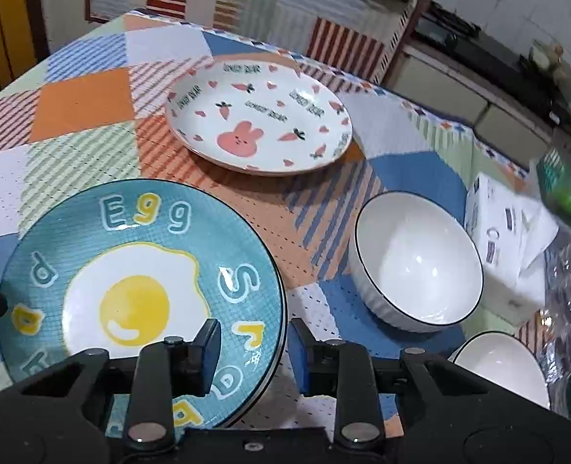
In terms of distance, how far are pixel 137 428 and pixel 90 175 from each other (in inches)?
12.45

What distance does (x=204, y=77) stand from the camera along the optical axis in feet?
1.288

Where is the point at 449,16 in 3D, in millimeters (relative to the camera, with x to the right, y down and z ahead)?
(656, -835, 1116)

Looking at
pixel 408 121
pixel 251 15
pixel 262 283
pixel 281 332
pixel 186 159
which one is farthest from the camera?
pixel 251 15

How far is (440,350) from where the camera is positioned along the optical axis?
0.937 feet

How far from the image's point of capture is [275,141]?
37.7 cm

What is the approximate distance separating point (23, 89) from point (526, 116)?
4.612ft

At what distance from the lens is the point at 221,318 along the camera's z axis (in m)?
0.241

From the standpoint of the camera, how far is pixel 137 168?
0.326m

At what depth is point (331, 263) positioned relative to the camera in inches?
12.34

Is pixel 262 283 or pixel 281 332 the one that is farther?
pixel 262 283

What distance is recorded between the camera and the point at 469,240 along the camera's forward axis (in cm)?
28.6

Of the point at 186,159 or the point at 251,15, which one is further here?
the point at 251,15

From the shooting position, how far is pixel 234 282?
0.252 metres

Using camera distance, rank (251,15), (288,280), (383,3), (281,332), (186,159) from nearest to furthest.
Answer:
(281,332) → (288,280) → (186,159) → (383,3) → (251,15)

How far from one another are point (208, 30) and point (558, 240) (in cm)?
60.9

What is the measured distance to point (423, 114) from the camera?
50.2 cm

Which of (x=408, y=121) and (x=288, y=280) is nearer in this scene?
(x=288, y=280)

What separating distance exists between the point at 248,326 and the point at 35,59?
26.63 inches

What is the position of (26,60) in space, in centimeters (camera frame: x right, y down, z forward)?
(-48.9, -34.4, 50.7)

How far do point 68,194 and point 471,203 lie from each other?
0.418m

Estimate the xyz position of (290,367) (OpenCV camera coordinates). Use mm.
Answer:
(5, 100, 253)

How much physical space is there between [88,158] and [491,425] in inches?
14.79
